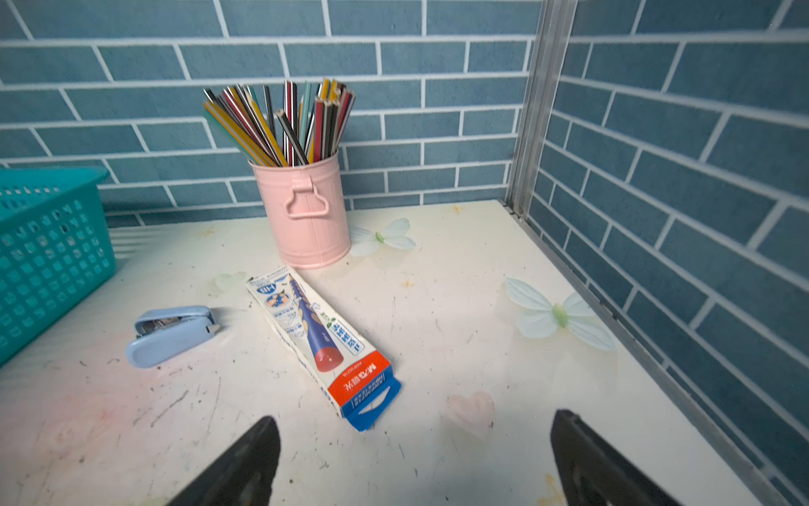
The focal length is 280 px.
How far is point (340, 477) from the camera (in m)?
0.182
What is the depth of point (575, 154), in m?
0.403
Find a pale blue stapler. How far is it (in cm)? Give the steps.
Pixel: (171, 333)
Edge pixels: (156, 309), (179, 354)
Apparent size = √((179 − 156)² + (354 − 309)²) = 51 px
Actual size ≈ 4.5 cm
Depth = focal length × actual size ÷ apparent size = 280 × 4.5 ÷ 51 = 24.7 cm
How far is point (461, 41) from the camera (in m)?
0.402
